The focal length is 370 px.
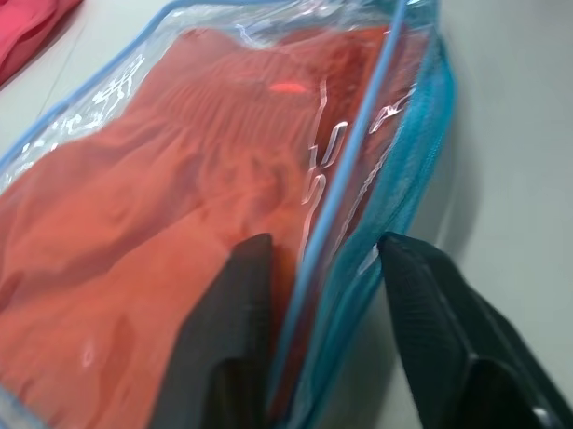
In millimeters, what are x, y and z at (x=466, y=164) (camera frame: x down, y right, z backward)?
(-19, 69, -140)

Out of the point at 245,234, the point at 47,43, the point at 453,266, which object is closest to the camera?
the point at 453,266

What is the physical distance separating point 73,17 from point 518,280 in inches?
21.59

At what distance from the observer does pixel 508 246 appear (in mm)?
120

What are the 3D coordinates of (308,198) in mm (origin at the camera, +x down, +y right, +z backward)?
(-5, 6, -107)

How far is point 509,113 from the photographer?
0.487ft

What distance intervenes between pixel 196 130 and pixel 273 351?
0.098m

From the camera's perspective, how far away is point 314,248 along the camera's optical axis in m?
0.092

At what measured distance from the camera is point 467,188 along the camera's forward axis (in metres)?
0.135

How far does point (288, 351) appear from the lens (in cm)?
8.1

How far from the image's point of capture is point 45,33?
42.9 cm

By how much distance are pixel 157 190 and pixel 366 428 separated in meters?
0.101

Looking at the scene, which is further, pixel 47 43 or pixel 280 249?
pixel 47 43

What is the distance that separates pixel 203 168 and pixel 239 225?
0.034 meters

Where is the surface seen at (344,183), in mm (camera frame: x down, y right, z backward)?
(-9, 16, -105)

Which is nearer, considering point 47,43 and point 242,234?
point 242,234

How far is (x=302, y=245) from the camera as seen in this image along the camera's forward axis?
9.5 cm

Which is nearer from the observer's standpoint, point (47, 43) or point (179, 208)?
point (179, 208)

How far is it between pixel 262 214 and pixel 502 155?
0.097 meters

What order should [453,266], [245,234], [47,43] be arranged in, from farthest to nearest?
[47,43] > [245,234] > [453,266]

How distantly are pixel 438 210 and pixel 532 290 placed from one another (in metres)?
0.039

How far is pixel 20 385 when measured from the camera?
10.9cm

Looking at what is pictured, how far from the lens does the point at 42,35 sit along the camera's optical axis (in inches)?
16.82
